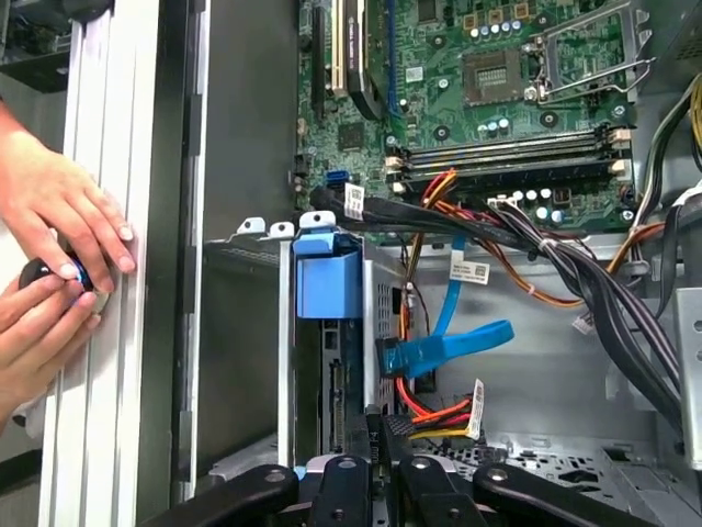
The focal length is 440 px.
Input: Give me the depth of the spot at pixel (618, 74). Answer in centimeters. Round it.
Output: About 28 cm
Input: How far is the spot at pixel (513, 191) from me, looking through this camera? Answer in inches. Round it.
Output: About 12 in
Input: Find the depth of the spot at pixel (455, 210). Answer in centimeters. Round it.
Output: About 27 cm
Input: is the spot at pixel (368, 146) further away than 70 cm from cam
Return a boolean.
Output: False
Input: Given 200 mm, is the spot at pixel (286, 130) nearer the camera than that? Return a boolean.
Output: False
